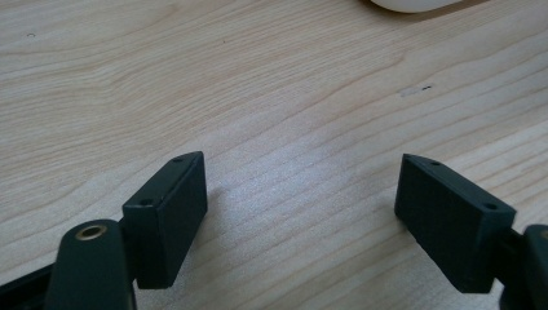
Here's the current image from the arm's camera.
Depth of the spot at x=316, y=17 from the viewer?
Estimated at 158 mm.
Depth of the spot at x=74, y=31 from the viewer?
Estimated at 152 mm.
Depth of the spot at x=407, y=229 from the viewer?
Estimated at 102 mm.
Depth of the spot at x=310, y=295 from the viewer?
Estimated at 91 mm.
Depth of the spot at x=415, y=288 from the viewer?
Estimated at 92 mm.
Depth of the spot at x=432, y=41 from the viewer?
Estimated at 149 mm.
